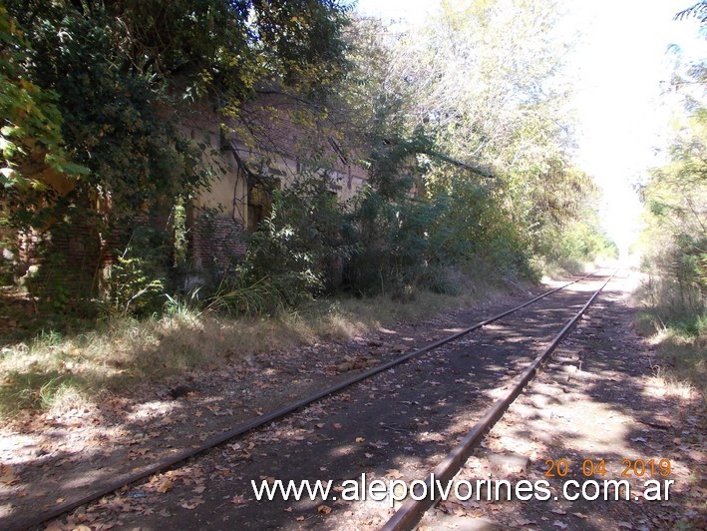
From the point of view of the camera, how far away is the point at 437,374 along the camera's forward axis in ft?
25.7

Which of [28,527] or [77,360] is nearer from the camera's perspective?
[28,527]

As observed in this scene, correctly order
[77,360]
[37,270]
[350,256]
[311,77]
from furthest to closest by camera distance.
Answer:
[350,256]
[311,77]
[37,270]
[77,360]

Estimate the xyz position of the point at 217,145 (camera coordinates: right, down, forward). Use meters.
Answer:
(-3.37, -2.99, 12.42)

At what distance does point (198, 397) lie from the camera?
6.46 metres

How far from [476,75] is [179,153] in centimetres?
1621

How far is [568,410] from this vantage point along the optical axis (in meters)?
6.18

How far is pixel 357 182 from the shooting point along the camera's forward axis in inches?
688

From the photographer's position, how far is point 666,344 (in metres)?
9.55

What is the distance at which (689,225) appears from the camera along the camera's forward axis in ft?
40.4

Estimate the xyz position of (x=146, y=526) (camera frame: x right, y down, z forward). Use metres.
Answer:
(-1.47, 1.85, 3.55)

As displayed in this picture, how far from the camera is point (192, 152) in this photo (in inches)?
336

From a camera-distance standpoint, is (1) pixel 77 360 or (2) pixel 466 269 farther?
(2) pixel 466 269

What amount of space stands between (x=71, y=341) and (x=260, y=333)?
3.07m

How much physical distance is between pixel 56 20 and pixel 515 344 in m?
9.62

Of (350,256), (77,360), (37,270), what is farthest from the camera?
(350,256)

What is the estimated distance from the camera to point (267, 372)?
7.75 meters

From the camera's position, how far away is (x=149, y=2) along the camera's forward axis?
26.3ft

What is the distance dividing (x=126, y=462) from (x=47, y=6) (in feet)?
21.4

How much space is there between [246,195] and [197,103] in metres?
2.63

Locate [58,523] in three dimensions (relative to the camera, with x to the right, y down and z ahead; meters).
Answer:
(-2.09, 1.83, 3.54)

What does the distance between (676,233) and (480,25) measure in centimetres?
1379

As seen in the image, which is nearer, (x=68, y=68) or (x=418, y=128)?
(x=68, y=68)
